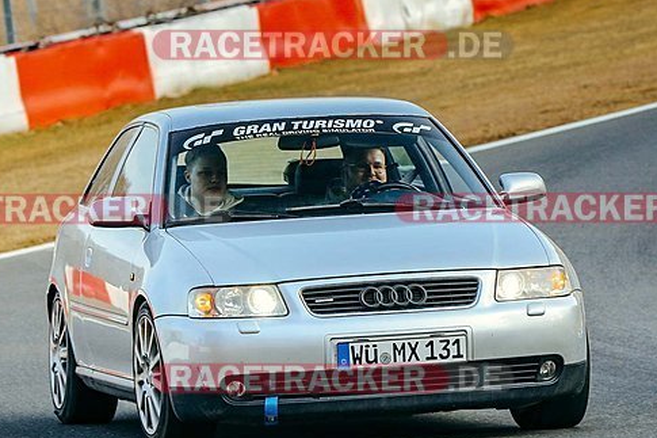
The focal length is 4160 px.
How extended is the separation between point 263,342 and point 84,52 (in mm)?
32898

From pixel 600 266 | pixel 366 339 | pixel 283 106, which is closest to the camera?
pixel 366 339

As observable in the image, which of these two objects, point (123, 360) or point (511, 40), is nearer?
point (123, 360)

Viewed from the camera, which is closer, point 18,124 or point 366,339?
point 366,339

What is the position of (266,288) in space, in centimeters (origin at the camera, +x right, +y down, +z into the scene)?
(-25, 28, 1683)

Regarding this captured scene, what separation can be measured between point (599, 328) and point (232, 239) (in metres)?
6.86

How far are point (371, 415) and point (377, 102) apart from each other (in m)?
3.72

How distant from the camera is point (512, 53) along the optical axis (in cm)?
5305

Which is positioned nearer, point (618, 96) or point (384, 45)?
point (618, 96)

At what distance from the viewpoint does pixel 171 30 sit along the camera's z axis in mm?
50731

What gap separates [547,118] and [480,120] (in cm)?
131

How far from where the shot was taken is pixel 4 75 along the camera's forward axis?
4788 cm

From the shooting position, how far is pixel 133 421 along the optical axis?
69.4 feet

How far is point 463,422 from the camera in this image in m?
19.0

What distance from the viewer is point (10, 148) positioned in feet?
155

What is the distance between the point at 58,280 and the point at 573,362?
4.84 metres

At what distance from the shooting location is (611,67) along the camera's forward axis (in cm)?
4933

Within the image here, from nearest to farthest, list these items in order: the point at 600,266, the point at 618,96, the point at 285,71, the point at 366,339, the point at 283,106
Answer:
the point at 366,339 < the point at 283,106 < the point at 600,266 < the point at 618,96 < the point at 285,71

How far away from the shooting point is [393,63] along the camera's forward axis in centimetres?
5389

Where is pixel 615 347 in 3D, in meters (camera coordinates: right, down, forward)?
(1.59, 0.71, 23.04)

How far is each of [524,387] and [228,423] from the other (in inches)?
49.6

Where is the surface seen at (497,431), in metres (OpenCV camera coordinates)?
(0.74, 0.92, 18.07)

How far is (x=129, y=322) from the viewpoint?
18.4 m
